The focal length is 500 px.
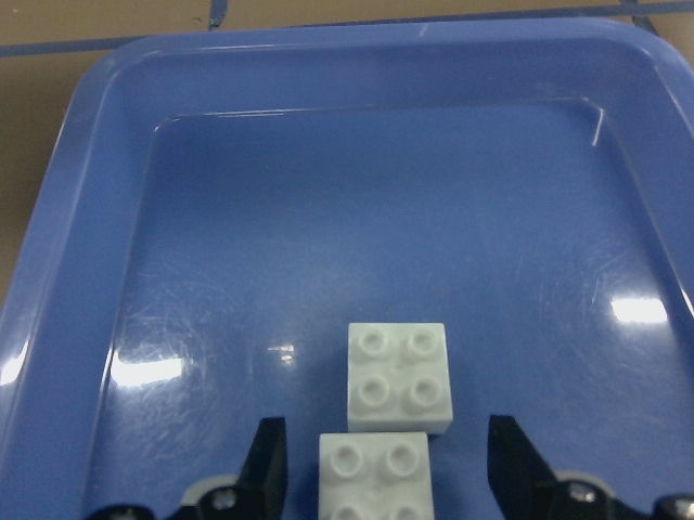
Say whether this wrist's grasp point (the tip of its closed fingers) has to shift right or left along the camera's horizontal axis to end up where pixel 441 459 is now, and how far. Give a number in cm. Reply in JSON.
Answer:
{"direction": "right", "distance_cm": 1.8}

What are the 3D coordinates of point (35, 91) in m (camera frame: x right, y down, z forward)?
(-0.163, -0.087, 0.260)

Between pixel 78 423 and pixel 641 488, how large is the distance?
0.599 feet

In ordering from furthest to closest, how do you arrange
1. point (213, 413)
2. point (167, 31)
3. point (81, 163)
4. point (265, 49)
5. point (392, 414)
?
point (167, 31) > point (265, 49) > point (81, 163) > point (213, 413) > point (392, 414)

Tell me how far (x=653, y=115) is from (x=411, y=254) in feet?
0.408

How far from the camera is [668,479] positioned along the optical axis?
160 mm

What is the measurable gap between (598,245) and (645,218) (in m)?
0.027

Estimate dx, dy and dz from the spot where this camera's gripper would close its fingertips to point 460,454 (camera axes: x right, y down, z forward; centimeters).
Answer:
(2.5, 0.6, 0.5)

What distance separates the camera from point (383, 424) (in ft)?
0.502

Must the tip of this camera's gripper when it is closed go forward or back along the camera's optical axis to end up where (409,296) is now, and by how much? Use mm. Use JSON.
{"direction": "forward", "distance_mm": 34}

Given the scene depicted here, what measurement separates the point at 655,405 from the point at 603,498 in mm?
83

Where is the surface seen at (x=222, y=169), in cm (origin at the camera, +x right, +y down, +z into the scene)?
(-5.7, -4.1, 22.8)

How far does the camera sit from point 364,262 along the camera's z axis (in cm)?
20.2

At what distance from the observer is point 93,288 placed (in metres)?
0.185

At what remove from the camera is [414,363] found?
0.159m

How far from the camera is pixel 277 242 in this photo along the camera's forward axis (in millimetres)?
208

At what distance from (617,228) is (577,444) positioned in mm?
94

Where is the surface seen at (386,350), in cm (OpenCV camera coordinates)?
(1.2, 2.9, 16.1)

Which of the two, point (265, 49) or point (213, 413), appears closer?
point (213, 413)

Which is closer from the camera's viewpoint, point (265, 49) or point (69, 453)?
point (69, 453)

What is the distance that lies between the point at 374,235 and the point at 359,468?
0.097 metres

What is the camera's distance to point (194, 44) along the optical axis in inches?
8.94

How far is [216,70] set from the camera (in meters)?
0.231

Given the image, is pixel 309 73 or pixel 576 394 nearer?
pixel 576 394

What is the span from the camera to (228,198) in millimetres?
220

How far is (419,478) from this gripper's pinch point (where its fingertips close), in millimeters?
20

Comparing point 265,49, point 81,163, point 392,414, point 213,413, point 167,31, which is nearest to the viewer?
point 392,414
